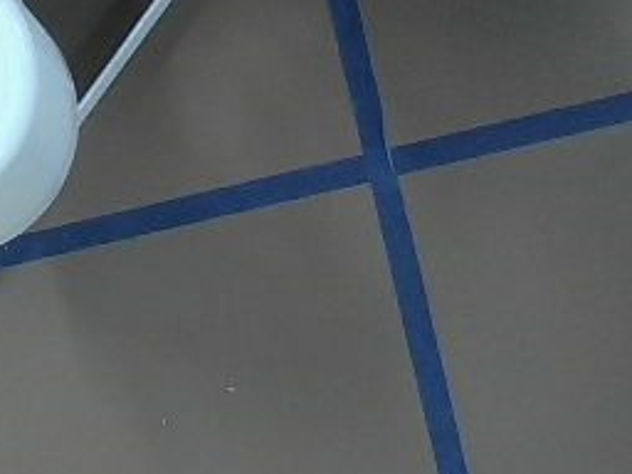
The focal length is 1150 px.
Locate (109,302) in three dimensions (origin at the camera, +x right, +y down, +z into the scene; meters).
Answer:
(-0.071, 0.022, 0.394)

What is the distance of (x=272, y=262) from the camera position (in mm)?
402

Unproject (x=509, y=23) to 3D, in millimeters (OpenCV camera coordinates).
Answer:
(65, -72, 420)

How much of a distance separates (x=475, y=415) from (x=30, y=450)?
154 mm

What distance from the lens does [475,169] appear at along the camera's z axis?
41.3 centimetres

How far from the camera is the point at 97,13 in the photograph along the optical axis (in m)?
0.41

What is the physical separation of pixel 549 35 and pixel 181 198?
138mm

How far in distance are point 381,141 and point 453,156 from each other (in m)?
0.03

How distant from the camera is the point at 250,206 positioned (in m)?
0.40

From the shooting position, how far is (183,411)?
0.39 metres

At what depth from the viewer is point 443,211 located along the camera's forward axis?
41.0 cm

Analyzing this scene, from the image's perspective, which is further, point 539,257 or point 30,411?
point 539,257

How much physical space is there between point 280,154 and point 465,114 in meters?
0.07

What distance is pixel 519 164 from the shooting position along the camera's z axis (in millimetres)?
414

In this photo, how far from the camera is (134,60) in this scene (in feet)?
1.33

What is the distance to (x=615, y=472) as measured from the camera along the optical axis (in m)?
0.41

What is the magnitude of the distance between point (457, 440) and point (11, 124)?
0.718 feet

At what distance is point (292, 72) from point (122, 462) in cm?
14.8

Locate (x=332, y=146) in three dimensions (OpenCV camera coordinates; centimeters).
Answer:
(0.5, -3.1, 40.9)
